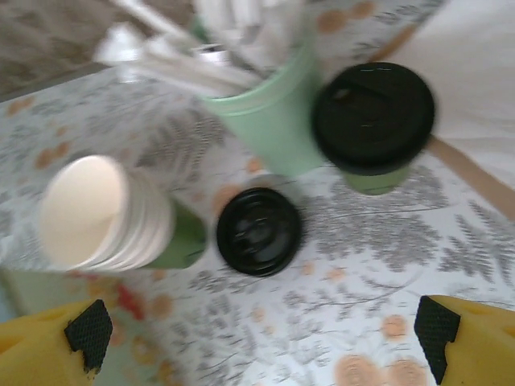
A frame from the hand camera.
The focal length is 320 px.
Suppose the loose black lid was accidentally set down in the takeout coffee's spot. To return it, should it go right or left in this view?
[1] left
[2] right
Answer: 1
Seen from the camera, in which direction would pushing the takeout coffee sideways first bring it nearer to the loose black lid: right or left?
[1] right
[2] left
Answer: 2
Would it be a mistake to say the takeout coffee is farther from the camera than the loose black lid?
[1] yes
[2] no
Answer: 1
